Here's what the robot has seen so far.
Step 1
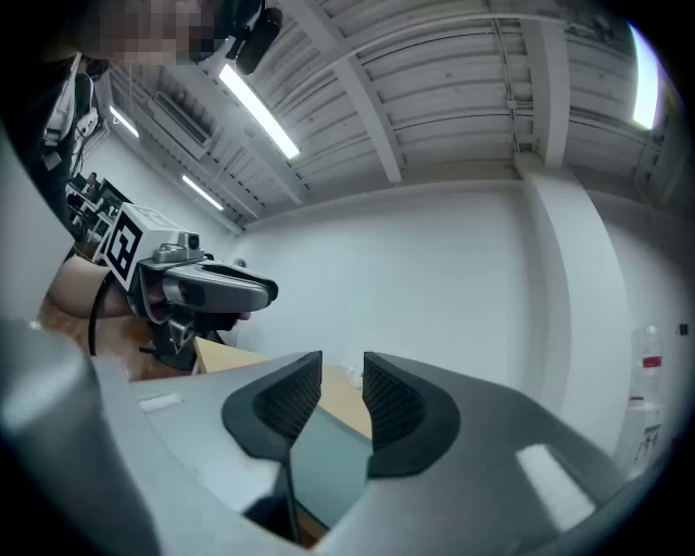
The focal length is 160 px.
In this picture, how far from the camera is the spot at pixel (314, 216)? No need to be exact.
2.5 meters
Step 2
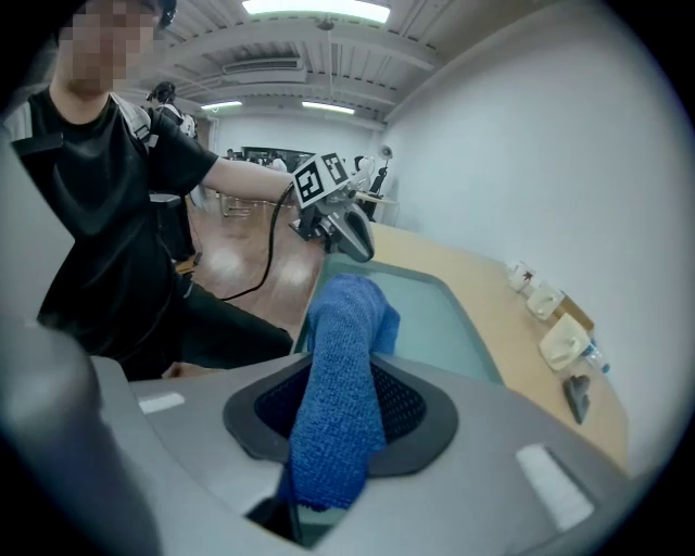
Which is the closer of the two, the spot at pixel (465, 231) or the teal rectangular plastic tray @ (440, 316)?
the teal rectangular plastic tray @ (440, 316)
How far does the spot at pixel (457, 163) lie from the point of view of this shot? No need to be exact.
1.2 meters
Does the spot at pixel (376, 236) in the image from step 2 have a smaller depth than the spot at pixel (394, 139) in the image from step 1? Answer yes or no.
yes
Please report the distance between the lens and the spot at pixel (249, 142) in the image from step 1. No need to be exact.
1.7 meters
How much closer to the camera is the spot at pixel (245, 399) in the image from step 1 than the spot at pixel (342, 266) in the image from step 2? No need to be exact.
0.2 meters
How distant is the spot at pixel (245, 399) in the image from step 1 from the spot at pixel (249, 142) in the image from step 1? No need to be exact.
2.8 meters
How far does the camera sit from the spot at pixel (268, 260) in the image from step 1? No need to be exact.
2.6 meters
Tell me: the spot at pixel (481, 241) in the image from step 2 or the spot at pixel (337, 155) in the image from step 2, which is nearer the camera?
the spot at pixel (337, 155) in the image from step 2
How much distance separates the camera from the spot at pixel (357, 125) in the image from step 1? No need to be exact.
1.5 meters
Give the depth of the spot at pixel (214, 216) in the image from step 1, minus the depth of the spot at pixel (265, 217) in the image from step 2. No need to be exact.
1.0 meters
